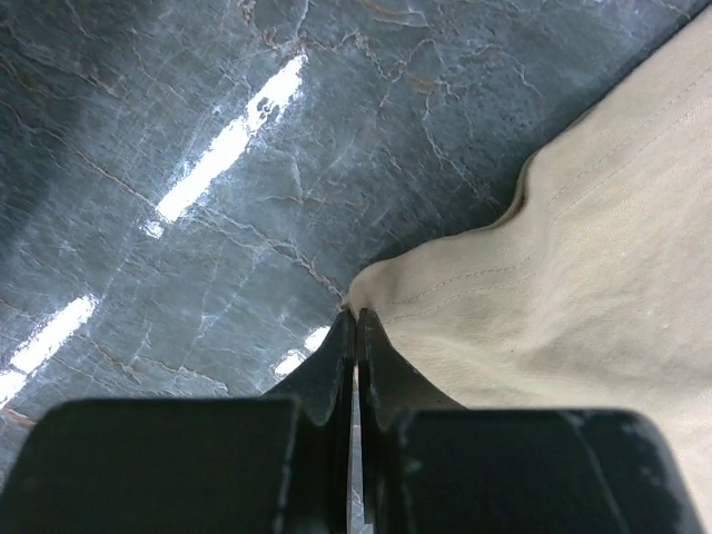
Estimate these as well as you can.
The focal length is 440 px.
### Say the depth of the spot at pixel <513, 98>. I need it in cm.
12.8 cm.

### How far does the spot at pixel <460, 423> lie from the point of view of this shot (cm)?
3.3 cm.

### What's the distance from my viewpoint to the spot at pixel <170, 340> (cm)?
15.4 cm.

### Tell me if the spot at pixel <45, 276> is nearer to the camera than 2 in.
Nope.

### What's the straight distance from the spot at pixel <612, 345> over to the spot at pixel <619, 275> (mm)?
28 mm.

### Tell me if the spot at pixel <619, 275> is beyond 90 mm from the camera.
Yep.

